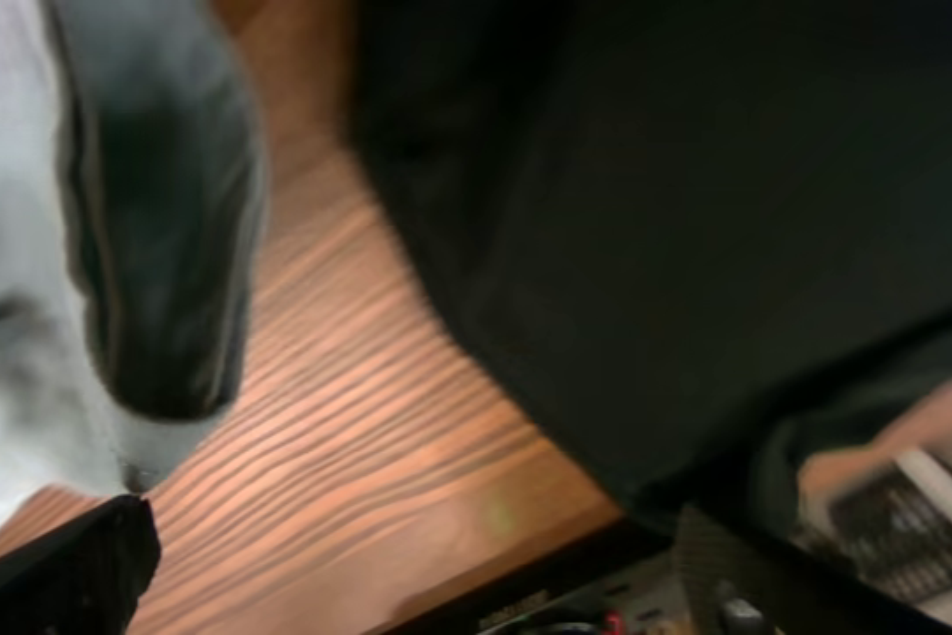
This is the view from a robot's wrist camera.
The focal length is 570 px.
To line the gripper up with the black garment at (677, 173) in its own frame, it must move 3.5 cm up.
The lateral offset of the black garment at (677, 173) from the gripper fingertips is 8.7 cm right.
Along the tool axis, the black garment at (677, 173) sits beyond the tool tip by 12.2 cm.
